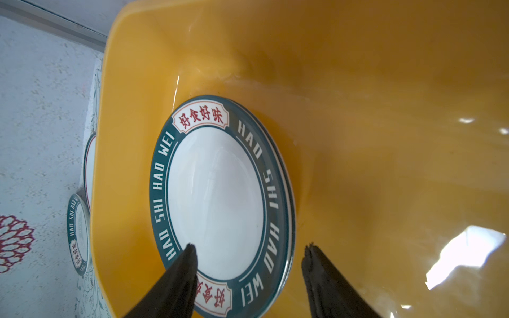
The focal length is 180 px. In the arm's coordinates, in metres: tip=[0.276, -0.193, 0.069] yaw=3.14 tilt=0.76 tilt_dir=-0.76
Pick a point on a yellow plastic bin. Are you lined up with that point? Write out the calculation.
Yellow plastic bin: at (358, 82)
Where the gripper would land if lowered straight down: (275, 237)
Gap right in the image ≈ 0.048 m
Gap up in the image ≈ 0.089 m
Image right, in the arm's axes = (cos(yaw), sin(yaw)) = (cos(3.14), sin(3.14)) = (-1.000, 0.002)
Image up, in the arm's axes = (-sin(yaw), cos(yaw)) = (-0.002, -1.000)
Move = gap right * image right + gap up * image up = 0.048 * (-1.000, 0.002) + 0.089 * (-0.002, -1.000) = (-0.048, -0.089) m
New position = tip + move = (0.276, -0.193) + (-0.048, -0.089) = (0.228, -0.282) m
Length of the move = sqrt((-0.048)^2 + (-0.089)^2) = 0.101 m
Lined up (within 0.02 m)? 0.101 >= 0.02, so no
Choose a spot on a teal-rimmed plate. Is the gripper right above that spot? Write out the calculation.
Teal-rimmed plate: at (218, 192)
Where the gripper would land if lowered straight down: (275, 237)
Gap right in the image ≈ -0.064 m
Gap up in the image ≈ 0.020 m
Image right, in the arm's axes = (cos(yaw), sin(yaw)) = (cos(3.14), sin(3.14)) = (-1.000, 0.002)
Image up, in the arm's axes = (-sin(yaw), cos(yaw)) = (-0.002, -1.000)
Move = gap right * image right + gap up * image up = -0.064 * (-1.000, 0.002) + 0.020 * (-0.002, -1.000) = (0.064, -0.020) m
New position = tip + move = (0.276, -0.193) + (0.064, -0.020) = (0.340, -0.213) m
Length of the move = sqrt(0.064^2 + (-0.020)^2) = 0.067 m
Lined up (within 0.02 m)? 0.067 >= 0.02, so no
